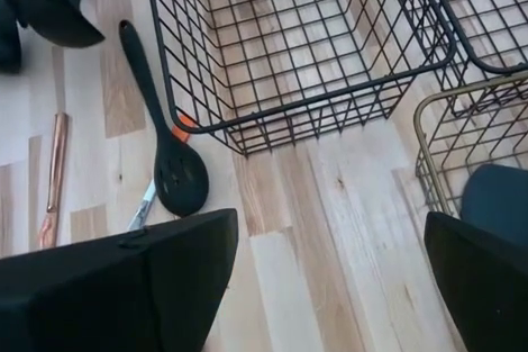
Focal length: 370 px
### In the camera image, which side of the handle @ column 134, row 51, left or right, is the one nearer the gripper?
right

### Would moving the gripper left in the camera's view bring it closer to the handle?
yes

